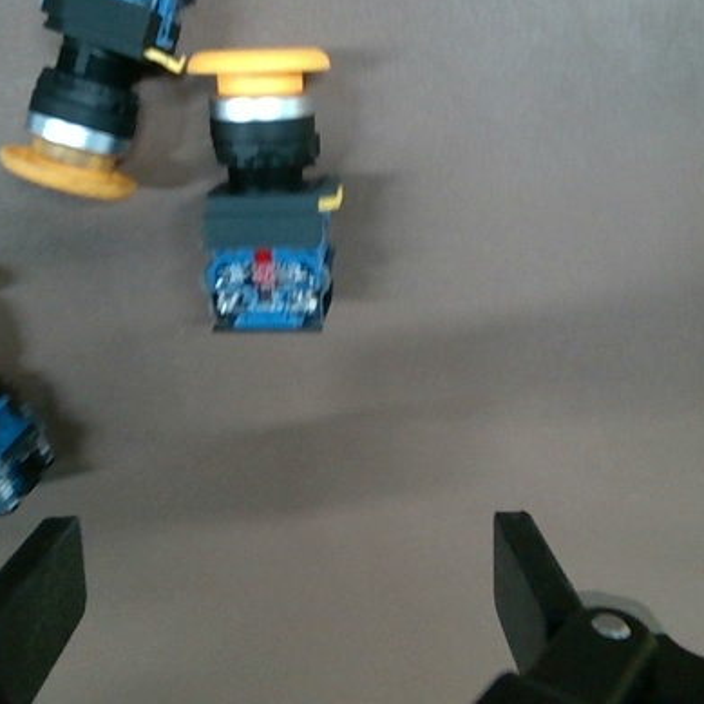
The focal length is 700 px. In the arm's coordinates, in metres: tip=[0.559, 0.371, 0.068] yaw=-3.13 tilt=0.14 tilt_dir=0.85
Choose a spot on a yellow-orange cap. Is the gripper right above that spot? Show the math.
Yellow-orange cap: at (248, 71)
Spot straight below the gripper: (321, 403)
Offset right in the image: about -0.014 m
Offset up in the image: about 0.105 m
Image right, in the arm's axes = (cos(yaw), sin(yaw)) = (cos(-3.13), sin(-3.13)) = (-1.000, -0.012)
Image up, in the arm's axes = (-sin(yaw), cos(yaw)) = (0.012, -1.000)
Move = offset right * image right + offset up * image up = -0.014 * (-1.000, -0.012) + 0.105 * (0.012, -1.000) = (0.015, -0.105) m
Goal = tip + move = (0.559, 0.371) + (0.015, -0.105) = (0.574, 0.266) m
Distance to move = sqrt(0.015^2 + (-0.105)^2) = 0.106 m
Lined up (within 0.02 m)? 0.106 >= 0.02, so no
